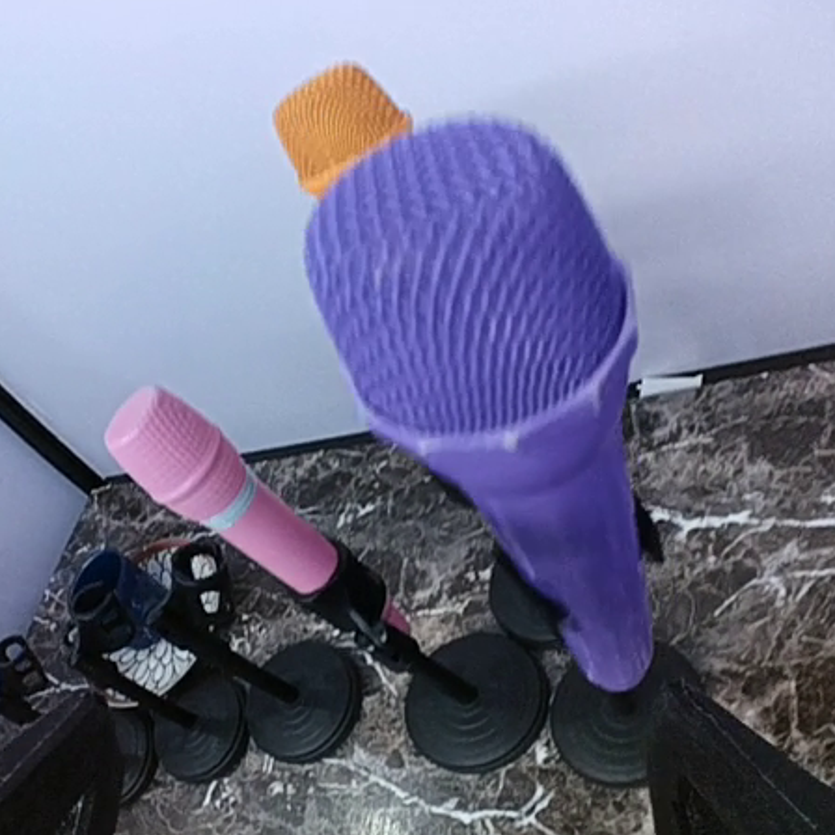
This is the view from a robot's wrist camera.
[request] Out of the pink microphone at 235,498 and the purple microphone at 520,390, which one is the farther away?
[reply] the pink microphone
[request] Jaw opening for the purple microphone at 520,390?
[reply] about 1.7 in
